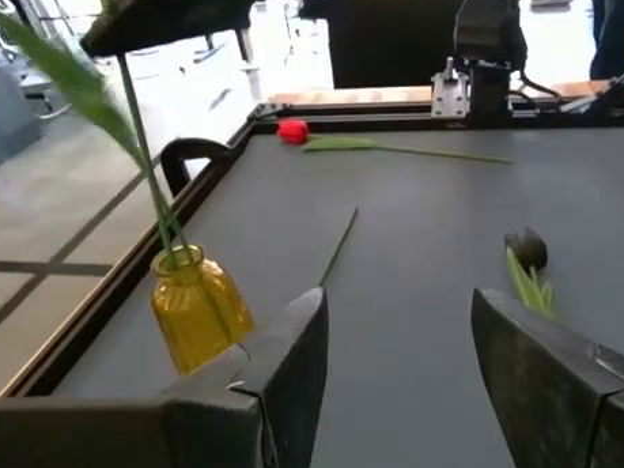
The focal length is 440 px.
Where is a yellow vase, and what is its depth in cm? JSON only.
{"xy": [199, 308], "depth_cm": 29.1}
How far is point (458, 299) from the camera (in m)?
0.38
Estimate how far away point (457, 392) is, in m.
0.31
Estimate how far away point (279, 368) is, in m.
0.07
